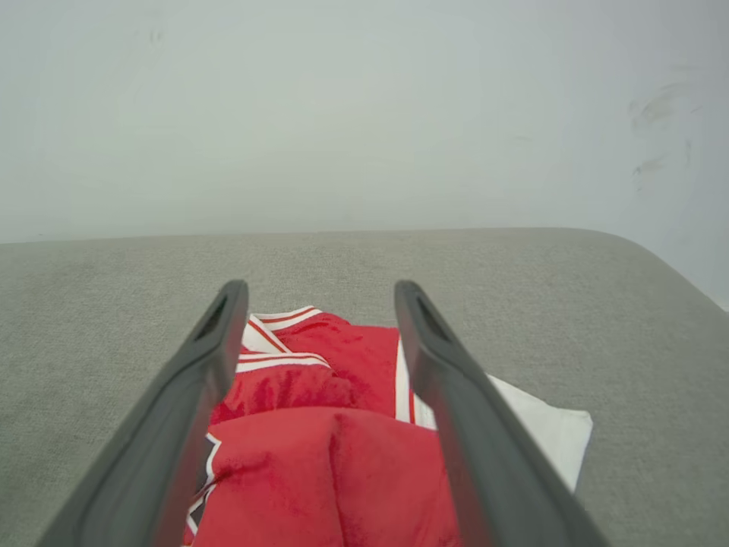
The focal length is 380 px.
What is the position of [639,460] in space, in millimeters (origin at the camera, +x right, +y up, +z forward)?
(168, -115, 242)

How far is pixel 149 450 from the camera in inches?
2.21

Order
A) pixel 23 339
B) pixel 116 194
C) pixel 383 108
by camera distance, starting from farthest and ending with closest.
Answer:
pixel 116 194
pixel 383 108
pixel 23 339

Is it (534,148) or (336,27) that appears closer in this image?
(336,27)

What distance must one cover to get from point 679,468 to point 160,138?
0.713 m

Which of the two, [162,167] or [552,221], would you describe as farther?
[552,221]

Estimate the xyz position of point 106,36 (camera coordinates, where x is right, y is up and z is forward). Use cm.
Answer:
(-38.0, 35.3, 49.0)

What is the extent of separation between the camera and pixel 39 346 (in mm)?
302

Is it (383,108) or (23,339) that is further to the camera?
(383,108)

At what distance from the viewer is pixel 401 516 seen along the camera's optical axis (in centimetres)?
18.4

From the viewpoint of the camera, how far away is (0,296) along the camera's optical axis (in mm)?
368

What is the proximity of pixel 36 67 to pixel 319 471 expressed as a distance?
732 mm

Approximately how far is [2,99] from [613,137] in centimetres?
98.5

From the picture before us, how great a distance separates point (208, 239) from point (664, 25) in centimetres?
66.9

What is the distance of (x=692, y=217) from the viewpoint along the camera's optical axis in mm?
666

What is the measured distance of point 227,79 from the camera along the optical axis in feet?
1.735

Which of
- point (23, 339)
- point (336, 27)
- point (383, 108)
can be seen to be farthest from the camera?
point (383, 108)

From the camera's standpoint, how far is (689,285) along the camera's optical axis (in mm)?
414

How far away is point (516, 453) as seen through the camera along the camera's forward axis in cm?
6.8

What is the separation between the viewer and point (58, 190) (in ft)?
2.033

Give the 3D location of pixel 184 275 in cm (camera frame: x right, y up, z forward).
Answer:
(-20.3, -0.2, 39.6)

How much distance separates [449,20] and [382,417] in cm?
51.6

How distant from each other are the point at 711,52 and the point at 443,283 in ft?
1.707
